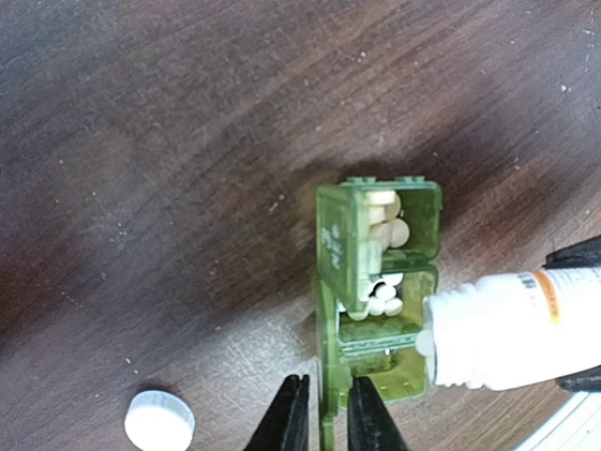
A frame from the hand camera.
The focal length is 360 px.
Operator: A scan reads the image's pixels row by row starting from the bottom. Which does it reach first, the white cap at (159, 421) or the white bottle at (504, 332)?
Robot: the white cap
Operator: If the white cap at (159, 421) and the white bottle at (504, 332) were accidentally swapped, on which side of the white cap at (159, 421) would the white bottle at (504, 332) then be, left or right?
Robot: left
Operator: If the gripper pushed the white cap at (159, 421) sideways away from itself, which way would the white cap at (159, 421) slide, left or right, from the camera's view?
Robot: left
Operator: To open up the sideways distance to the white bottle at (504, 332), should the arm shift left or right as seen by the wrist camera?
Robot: left
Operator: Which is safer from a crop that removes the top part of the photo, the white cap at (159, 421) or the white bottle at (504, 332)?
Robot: the white cap
